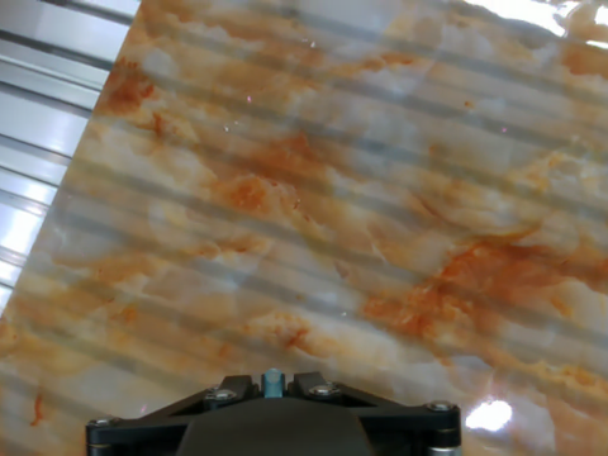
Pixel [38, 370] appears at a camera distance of 391 mm.
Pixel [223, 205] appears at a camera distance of 409 mm.
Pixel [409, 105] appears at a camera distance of 418 mm.
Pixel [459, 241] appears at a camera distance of 397 mm.
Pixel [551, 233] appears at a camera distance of 395 mm.
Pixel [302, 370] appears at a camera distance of 383 mm.
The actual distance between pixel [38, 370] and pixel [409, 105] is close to 322 mm.
